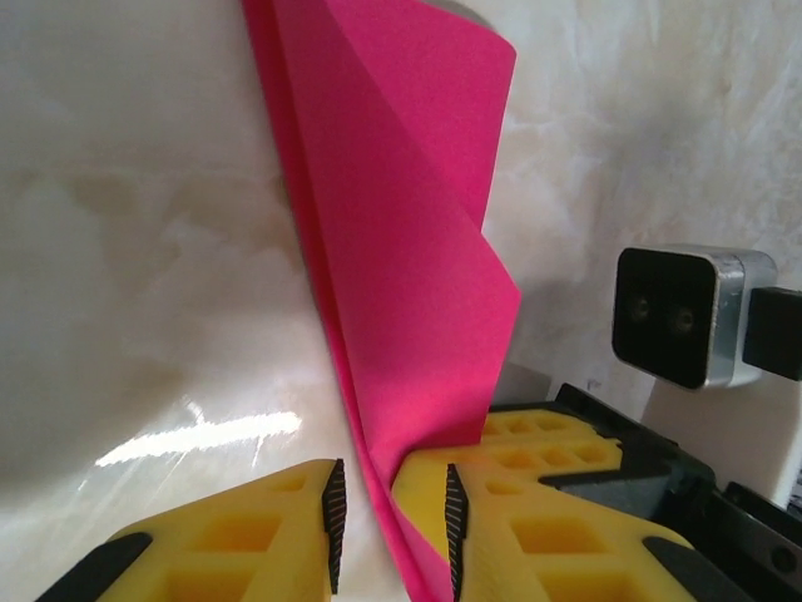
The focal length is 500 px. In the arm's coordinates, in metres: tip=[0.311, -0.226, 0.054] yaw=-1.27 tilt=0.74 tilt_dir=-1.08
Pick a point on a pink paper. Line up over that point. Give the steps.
Pink paper: pixel (385, 93)
Spot straight below the gripper: (291, 405)
Offset right in the picture: about 0.024 m
Offset up in the picture: about 0.072 m
Picture right, in the arm's axes = (cos(yaw), sin(yaw)) = (cos(-1.27), sin(-1.27)) = (0.296, -0.955)
Picture up, in the arm's axes = (-sin(yaw), cos(yaw)) = (0.955, 0.296)
Move = offset right * picture right + offset up * picture up = 0.024 * (0.296, -0.955) + 0.072 * (0.955, 0.296) = (0.076, -0.002) m
Goal = tip + move = (0.311, -0.226) + (0.076, -0.002) = (0.387, -0.228) m
Length of the move = sqrt(0.076^2 + (-0.002)^2) = 0.076 m
Already lined up (within 0.02 m)? 0.076 >= 0.02, so no
